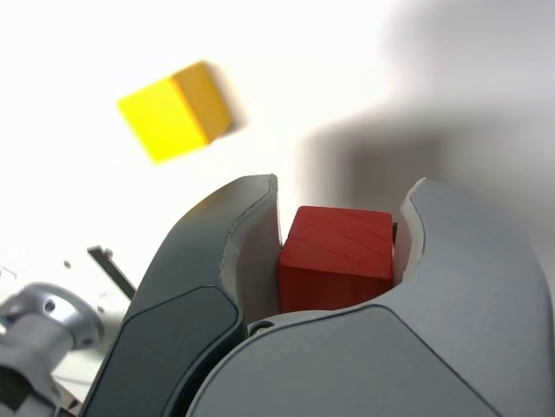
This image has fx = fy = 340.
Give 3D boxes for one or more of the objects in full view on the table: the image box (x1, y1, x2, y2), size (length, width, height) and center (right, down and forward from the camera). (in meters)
yellow cube: [119, 62, 232, 162], [0.038, 0.038, 0.041], [-0.055, -0.056, 0.194] m

